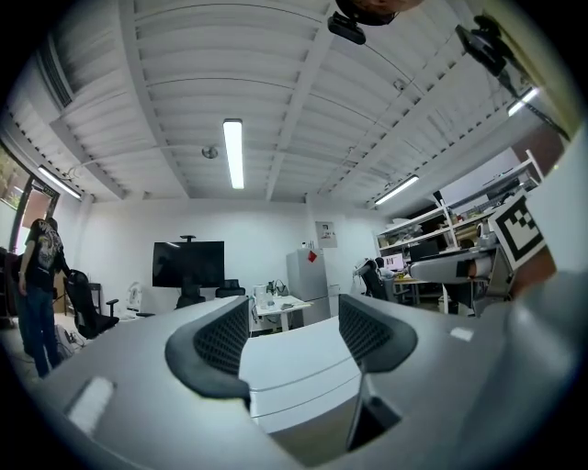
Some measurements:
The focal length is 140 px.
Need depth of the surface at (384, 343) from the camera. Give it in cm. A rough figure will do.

5 cm

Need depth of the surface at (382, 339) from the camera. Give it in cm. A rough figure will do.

5 cm

